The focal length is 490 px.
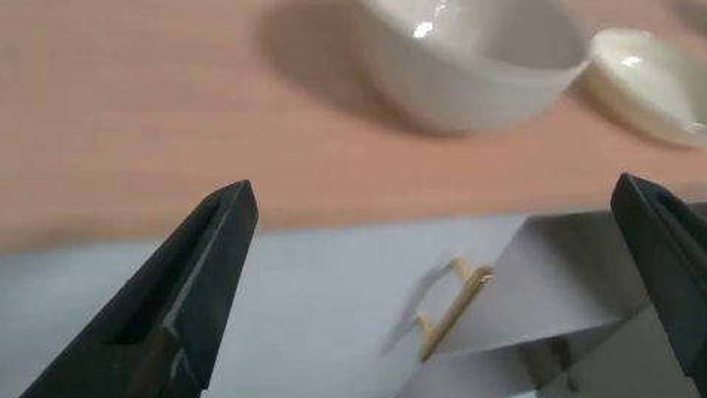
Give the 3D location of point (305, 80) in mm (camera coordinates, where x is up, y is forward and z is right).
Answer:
(70, 294, -28)

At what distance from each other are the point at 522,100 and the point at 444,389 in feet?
2.07

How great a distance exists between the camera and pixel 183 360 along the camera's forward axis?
85mm

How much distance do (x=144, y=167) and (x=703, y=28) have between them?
22.90 inches

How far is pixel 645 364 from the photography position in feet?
2.00

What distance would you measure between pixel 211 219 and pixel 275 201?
13.3cm

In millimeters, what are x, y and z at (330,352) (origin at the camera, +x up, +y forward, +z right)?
(-146, 457, -21)

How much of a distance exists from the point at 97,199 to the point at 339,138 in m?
0.12

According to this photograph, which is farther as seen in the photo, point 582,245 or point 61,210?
point 582,245

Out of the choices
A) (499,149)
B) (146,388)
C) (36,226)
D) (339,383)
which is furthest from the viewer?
(339,383)

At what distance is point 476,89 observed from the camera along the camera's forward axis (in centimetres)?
24.6

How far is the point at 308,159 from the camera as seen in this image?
0.26 meters

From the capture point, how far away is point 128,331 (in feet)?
0.28

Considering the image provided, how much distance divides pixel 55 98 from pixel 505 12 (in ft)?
0.89

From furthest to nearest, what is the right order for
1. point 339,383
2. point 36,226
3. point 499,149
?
point 339,383 > point 499,149 > point 36,226

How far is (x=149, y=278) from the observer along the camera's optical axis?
0.09 metres

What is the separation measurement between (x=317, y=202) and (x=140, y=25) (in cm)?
14.7

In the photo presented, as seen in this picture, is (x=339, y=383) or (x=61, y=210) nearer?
(x=61, y=210)

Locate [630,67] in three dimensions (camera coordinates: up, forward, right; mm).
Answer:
(112, 388, 234)

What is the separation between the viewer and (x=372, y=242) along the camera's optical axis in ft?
1.07

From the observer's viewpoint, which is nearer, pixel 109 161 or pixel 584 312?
pixel 109 161

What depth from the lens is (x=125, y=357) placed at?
76 mm

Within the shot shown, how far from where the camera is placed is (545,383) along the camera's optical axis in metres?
0.79
